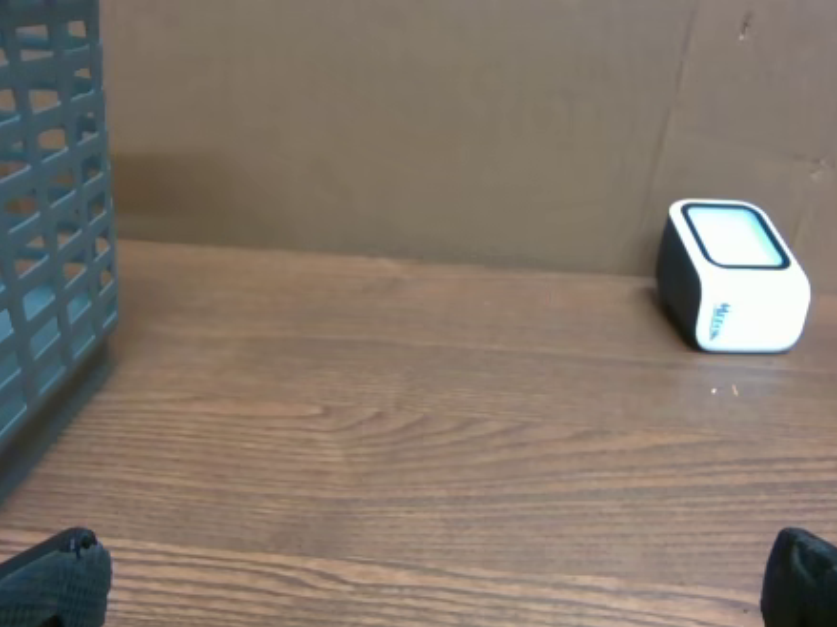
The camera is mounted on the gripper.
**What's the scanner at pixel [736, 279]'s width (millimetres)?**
About 119 mm.

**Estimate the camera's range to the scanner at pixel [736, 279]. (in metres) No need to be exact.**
About 0.47 m.

